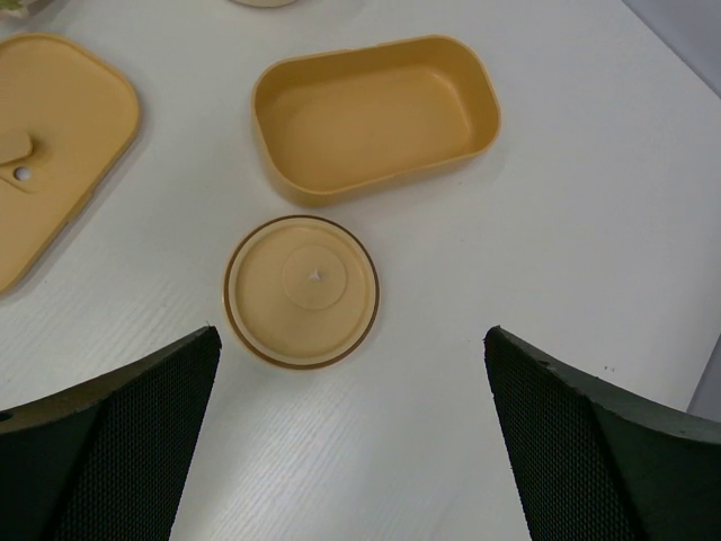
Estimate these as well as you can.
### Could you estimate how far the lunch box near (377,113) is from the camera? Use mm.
364 millimetres

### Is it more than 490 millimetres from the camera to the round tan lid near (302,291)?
nope

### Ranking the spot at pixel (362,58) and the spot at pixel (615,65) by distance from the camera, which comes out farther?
the spot at pixel (615,65)

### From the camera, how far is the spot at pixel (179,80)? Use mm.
326 millimetres

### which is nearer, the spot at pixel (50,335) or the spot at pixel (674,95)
the spot at pixel (50,335)

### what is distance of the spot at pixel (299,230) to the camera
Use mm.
322 millimetres

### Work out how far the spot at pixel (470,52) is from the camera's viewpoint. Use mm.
350 millimetres

